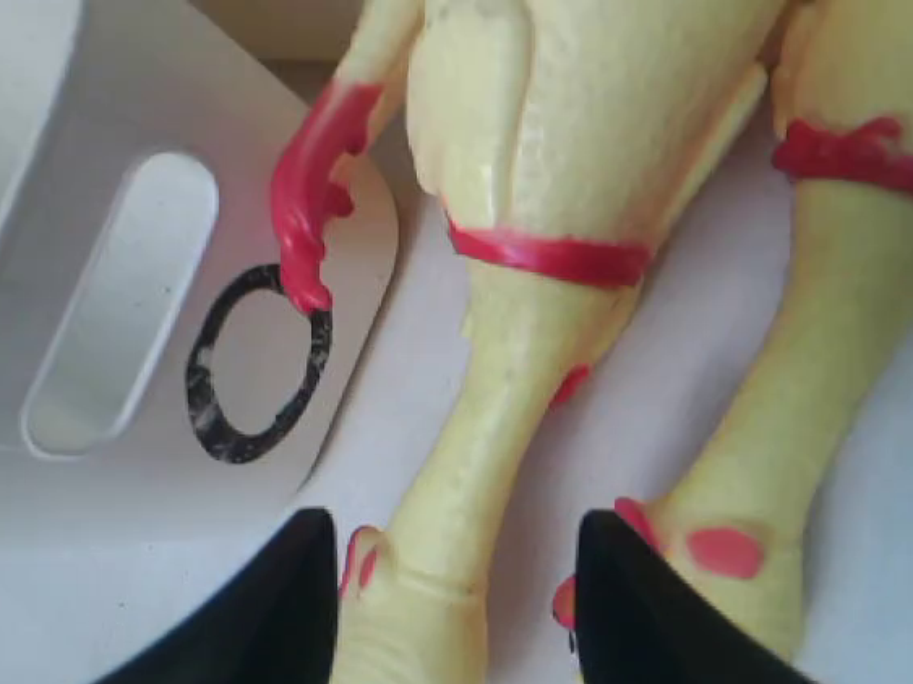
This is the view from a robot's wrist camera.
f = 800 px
1. How far must the fingertips go to be at the red feet at x=307, y=198 (centimeters)? Use a full sentence.
The distance from the fingertips to the red feet at x=307, y=198 is 10.2 centimeters.
